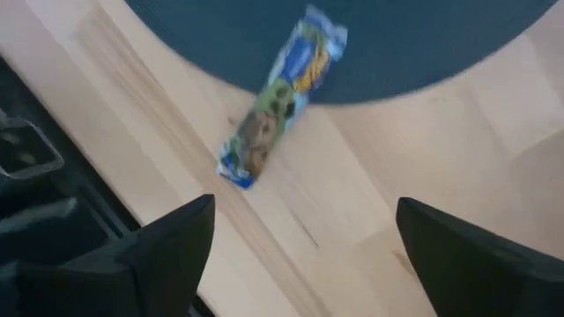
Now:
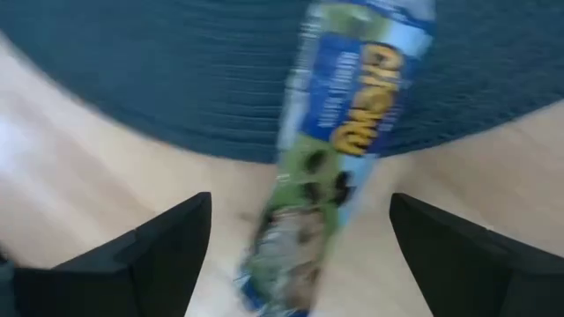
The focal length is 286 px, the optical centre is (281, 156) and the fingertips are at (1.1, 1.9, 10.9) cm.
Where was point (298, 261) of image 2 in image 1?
[260, 142]
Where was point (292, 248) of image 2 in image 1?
[258, 134]
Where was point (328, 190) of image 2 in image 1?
[283, 108]
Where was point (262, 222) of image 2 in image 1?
[245, 120]
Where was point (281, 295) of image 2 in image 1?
[243, 160]
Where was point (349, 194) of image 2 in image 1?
[291, 115]
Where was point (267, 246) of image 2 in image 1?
[246, 131]
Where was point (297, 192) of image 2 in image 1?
[268, 104]
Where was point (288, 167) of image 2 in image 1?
[267, 93]
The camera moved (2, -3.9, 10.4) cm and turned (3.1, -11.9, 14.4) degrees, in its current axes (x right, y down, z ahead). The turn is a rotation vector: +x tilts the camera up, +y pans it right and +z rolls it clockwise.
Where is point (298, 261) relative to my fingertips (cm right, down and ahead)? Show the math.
Same point in image 1: (260, 142)
Lens distortion: small
Without the rotation = (260, 142) rotated by (-3.1, 11.9, -14.4) degrees = (318, 156)
Parallax in y = 156 - 261 = -105 px
Pixels from centre = 156 - 156 = 0 px
Depth = (focal length * move down - pixels from centre * move ahead) / parallax = (286 * (-3.9) - 0 * 10.4) / (-105) = (-1115.4 - 0) / (-105) = -1115.4 / (-105) = 10.6 cm
Right of the camera = (x - centre x) * depth / focal length = (298 - 281) * 10.6 / 286 = 0.6 cm
Down from the camera = (y - centre y) * depth / focal length = (261 - 156) * 10.6 / 286 = 3.9 cm
From the fingertips = (right, down, depth) - fingertips = (0.6, 3.9, 10.6) - (1.1, 1.9, 10.9) = (-0.5, 2.0, -0.3) cm
Would the fingertips close on that exact spot? no
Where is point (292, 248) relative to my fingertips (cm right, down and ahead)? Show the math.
Same point in image 1: (258, 134)
Lens distortion: small
Without the rotation = (258, 134) rotated by (-3.1, 11.9, -14.4) degrees = (314, 148)
Parallax in y = 148 - 248 = -100 px
Pixels from centre = 148 - 156 = -8 px
Depth = (focal length * move down - pixels from centre * move ahead) / parallax = (286 * (-3.9) - (-8) * 10.4) / (-100) = (-1115.4 - (-83.2)) / (-100) = -1032.2 / (-100) = 10.3 cm
Right of the camera = (x - centre x) * depth / focal length = (292 - 281) * 10.3 / 286 = 0.4 cm
Down from the camera = (y - centre y) * depth / focal length = (248 - 156) * 10.3 / 286 = 3.3 cm
From the fingertips = (right, down, depth) - fingertips = (0.4, 3.3, 10.3) - (1.1, 1.9, 10.9) = (-0.7, 1.4, -0.6) cm
Would the fingertips close on that exact spot? maybe
